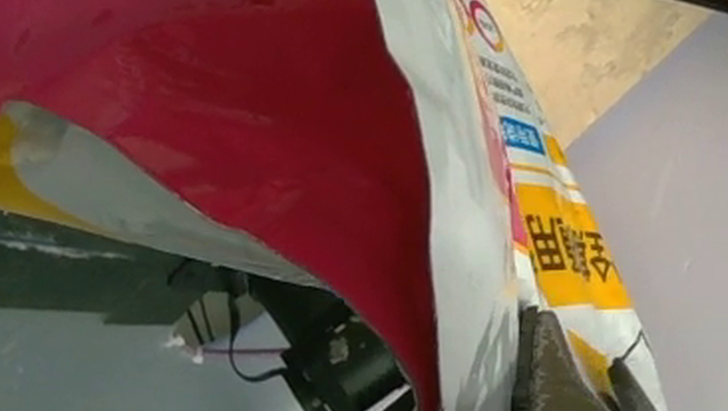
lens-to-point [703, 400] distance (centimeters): 80.0
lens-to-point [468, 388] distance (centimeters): 9.8
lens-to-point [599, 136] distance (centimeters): 87.3
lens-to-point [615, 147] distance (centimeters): 86.4
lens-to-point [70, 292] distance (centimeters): 56.6
